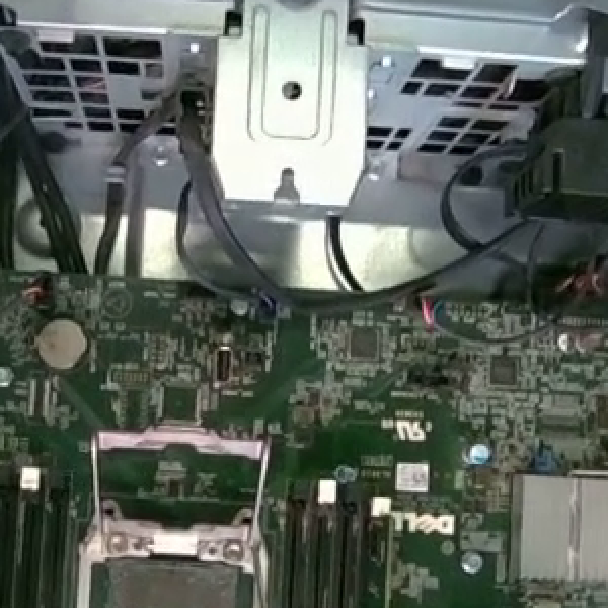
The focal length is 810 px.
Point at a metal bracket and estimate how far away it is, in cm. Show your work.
Location: (292, 65)
Endpoints: (218, 70), (366, 79)
Apparent size = sqrt((366 - 218)^2 + (79 - 70)^2) = 148 px
Actual size: about 4.7 cm
Depth = focal length * actual size / apparent size = 810 * 4.7 / 148 = 25.7 cm
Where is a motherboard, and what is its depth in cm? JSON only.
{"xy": [459, 495], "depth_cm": 32.7}
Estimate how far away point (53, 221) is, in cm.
34.2
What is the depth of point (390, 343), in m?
0.331
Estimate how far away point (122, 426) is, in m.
0.329
